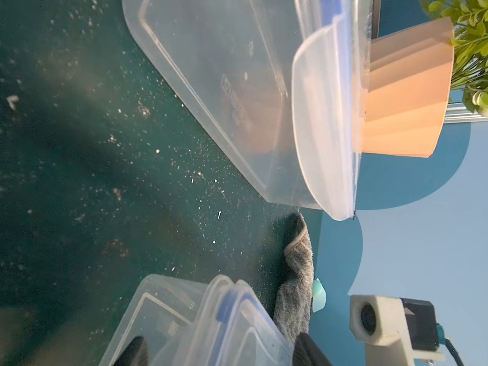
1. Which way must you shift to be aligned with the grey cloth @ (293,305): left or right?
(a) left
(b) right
b
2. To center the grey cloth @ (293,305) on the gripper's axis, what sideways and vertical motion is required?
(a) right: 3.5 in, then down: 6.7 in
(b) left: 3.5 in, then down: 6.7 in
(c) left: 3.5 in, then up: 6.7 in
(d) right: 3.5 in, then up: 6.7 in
a
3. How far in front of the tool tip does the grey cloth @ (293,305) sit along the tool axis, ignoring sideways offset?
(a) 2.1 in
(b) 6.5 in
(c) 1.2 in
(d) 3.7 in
b
